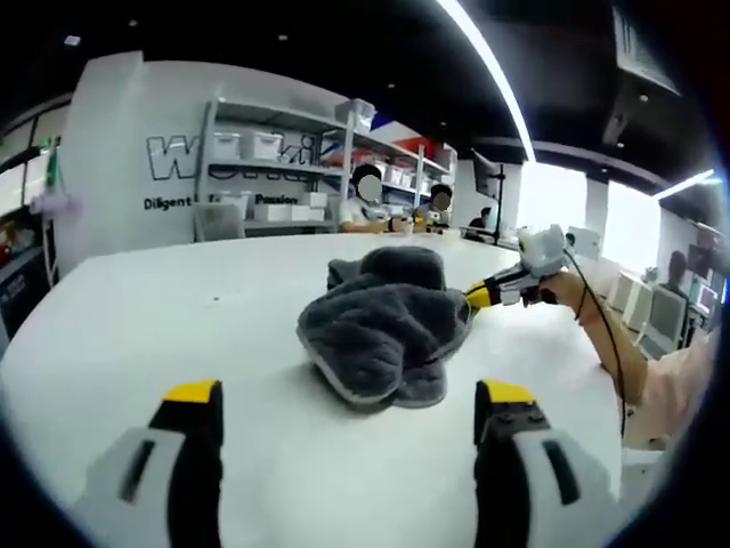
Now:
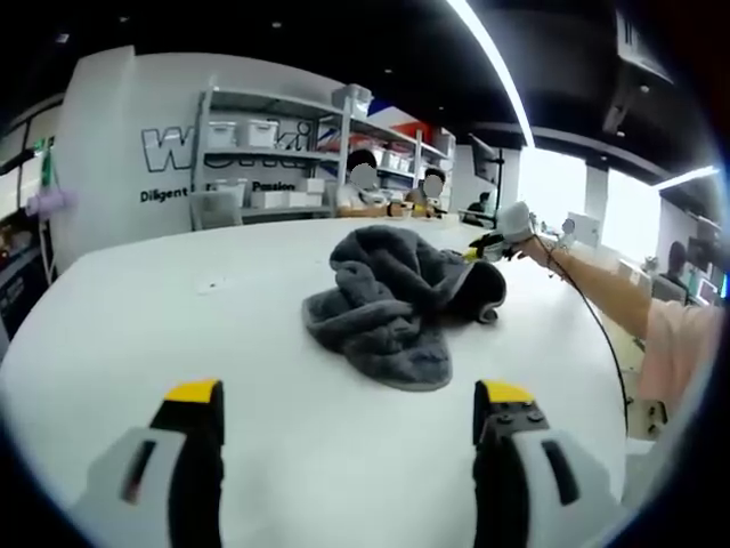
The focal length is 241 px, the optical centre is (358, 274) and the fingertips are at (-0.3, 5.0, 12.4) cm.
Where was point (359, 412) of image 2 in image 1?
[356, 425]
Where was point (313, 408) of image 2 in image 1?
[311, 420]
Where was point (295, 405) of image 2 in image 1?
[294, 417]
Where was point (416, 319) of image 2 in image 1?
[414, 335]
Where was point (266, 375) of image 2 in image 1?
[266, 387]
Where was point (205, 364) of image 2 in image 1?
[204, 373]
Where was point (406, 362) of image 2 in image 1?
[402, 381]
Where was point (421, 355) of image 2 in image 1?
[416, 374]
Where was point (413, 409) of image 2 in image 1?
[409, 423]
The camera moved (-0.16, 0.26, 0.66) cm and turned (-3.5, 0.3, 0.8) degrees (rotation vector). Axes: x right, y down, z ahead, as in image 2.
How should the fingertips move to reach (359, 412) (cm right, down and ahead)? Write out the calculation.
Same point in image 1: (356, 425)
Lens distortion: too large to triangulate
Estimated depth ≈ 17.2 cm
Right of the camera ≈ 0.1 cm
Down from the camera ≈ 11.2 cm
From the fingertips = (right, down, depth) - fingertips = (0.1, 11.2, 17.2) - (-0.3, 5.0, 12.4) = (0.4, 6.2, 4.8) cm
Between the fingers? no
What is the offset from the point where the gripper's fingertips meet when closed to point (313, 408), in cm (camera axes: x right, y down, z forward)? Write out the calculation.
Same point in image 1: (311, 420)
Lens distortion: too large to triangulate
Estimated depth ≈ 17.1 cm
Right of the camera ≈ -3.7 cm
Down from the camera ≈ 10.8 cm
From the fingertips = (right, down, depth) - fingertips = (-3.7, 10.8, 17.1) - (-0.3, 5.0, 12.4) = (-3.4, 5.8, 4.7) cm
Between the fingers? no
